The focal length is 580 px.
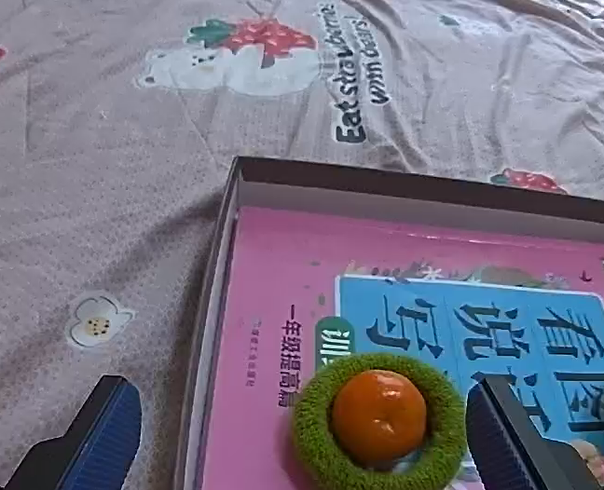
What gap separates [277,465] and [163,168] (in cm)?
20.5

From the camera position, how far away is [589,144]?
1.493ft

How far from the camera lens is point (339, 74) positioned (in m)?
0.47

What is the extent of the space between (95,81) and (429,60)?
30.5 cm

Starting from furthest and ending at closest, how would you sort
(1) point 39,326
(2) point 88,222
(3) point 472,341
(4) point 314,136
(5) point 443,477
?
(4) point 314,136 → (2) point 88,222 → (3) point 472,341 → (1) point 39,326 → (5) point 443,477

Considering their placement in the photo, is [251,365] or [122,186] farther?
[122,186]

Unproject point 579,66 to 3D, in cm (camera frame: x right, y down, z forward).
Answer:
(30.7, -19.7, 56.4)

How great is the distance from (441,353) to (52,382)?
0.598 ft

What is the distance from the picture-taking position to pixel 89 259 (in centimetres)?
28.8

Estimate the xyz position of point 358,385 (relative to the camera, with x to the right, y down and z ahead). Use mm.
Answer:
(22, 56, 222)

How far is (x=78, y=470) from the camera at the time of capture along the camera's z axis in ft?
0.27

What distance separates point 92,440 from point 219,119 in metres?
0.33

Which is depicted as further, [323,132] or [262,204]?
[323,132]

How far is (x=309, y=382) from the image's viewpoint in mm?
238

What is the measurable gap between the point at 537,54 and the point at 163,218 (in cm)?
46.4

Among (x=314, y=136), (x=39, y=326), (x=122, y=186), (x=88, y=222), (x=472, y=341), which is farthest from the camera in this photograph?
(x=314, y=136)

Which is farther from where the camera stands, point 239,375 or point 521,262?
point 521,262

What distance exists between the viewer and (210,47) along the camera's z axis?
481 millimetres

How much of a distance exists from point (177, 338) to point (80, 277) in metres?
0.06

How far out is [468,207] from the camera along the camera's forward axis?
0.35 metres

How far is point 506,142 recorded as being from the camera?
0.44 meters

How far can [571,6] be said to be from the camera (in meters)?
0.77

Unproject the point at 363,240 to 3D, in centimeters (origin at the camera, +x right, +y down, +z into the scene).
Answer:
(3.6, -0.2, 33.0)
